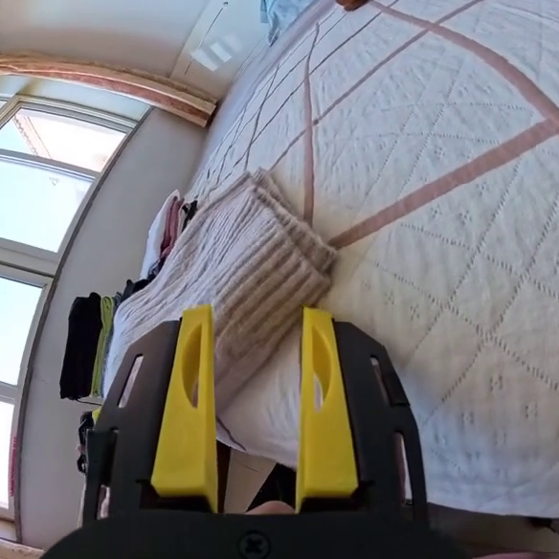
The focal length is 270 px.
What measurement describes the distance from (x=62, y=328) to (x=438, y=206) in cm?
153.9

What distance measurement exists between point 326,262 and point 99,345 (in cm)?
92.7

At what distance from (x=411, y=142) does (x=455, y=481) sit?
21.5 centimetres

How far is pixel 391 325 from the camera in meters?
0.141

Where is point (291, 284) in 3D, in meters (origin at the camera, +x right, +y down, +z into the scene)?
(0.009, 0.003, 0.195)

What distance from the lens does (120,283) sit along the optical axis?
1.325 m

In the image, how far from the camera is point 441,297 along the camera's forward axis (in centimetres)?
12.2

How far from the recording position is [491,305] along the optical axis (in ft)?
0.326

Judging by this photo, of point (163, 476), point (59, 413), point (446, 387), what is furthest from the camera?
point (59, 413)

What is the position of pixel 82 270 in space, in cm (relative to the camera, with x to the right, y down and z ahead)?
(-105.9, -10.5, 123.5)

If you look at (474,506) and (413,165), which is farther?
(413,165)

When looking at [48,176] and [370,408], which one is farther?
[48,176]

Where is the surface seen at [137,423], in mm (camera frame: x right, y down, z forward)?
(-42, 40, 63)

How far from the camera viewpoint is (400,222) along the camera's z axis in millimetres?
159

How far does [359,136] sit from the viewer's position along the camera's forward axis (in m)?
0.224

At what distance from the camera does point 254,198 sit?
288 mm

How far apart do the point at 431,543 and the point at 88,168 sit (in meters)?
2.349

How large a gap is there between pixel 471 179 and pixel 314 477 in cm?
16.0

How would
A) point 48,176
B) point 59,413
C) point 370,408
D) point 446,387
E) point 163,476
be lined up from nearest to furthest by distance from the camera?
point 163,476 → point 370,408 → point 446,387 → point 59,413 → point 48,176

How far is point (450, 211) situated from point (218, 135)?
1.491 m

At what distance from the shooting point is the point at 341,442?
63 mm

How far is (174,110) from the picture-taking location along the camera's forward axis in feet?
6.173

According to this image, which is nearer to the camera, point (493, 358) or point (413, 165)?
point (493, 358)
